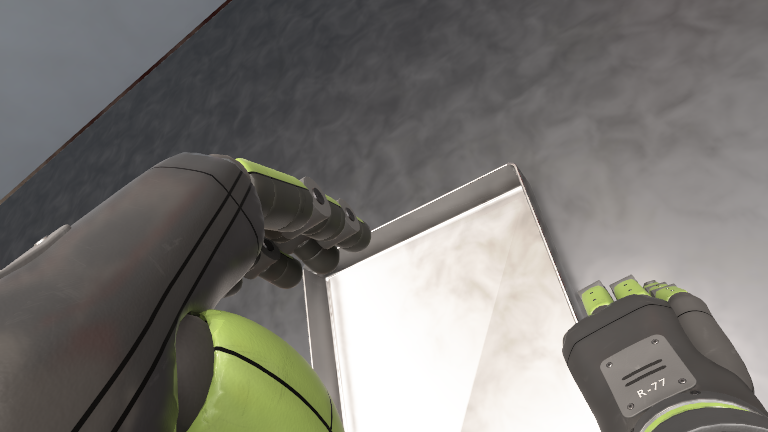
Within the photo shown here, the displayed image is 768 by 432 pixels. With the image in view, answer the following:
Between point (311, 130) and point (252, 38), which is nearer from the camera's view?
point (311, 130)

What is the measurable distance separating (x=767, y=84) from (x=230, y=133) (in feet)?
3.227

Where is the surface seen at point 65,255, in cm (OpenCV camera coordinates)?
(-5.2, 0.7, 9.1)

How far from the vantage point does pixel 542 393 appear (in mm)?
643

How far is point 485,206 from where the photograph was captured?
2.596 feet

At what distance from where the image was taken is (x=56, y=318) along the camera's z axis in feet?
0.247

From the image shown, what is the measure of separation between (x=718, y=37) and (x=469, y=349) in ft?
1.694

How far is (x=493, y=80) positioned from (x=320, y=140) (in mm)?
349

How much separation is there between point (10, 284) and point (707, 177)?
0.717 meters

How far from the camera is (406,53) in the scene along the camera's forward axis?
1027 mm

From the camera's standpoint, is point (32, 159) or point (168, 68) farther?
point (32, 159)

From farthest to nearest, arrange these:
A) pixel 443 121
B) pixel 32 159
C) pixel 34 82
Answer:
pixel 32 159 > pixel 34 82 > pixel 443 121

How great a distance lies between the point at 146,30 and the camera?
69.96 inches

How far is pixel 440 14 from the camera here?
102.2 centimetres

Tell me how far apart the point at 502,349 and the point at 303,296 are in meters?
0.358

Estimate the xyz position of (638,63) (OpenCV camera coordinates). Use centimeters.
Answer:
(35.1, -21.0, 76.0)

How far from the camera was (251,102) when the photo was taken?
4.060 ft

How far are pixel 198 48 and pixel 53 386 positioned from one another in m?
1.564

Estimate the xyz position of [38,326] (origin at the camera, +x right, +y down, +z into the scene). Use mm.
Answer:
(-46, 15, 73)

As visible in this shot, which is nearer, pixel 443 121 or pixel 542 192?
pixel 542 192

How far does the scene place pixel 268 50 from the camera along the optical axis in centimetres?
129.2

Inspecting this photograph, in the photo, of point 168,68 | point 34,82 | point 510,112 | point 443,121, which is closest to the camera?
point 510,112

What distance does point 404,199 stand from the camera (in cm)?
88.1
